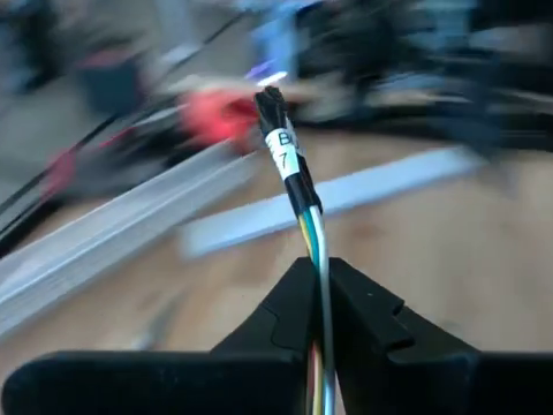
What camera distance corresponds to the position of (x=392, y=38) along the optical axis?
1.681 ft

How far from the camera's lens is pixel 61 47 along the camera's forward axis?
3.479 meters

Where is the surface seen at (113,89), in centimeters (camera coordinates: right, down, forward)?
(-112.2, -81.4, 258.1)

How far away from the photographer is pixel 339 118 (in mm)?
598

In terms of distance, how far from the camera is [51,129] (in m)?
2.791

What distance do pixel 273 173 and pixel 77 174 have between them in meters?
0.272

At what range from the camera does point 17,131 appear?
280.7 cm

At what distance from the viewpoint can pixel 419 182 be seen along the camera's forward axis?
0.491 m

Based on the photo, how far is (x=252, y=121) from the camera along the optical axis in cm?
56.5

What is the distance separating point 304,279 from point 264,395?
5.3 cm

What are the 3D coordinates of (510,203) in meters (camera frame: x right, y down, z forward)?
(0.290, -0.005, 0.454)

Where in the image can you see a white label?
(285,146)

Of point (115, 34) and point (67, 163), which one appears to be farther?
point (115, 34)

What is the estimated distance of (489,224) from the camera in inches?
16.87

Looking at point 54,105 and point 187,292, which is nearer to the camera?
point 187,292

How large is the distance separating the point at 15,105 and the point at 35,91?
0.867ft

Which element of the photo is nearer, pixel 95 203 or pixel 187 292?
pixel 187 292

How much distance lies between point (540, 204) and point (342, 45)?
33.3 centimetres
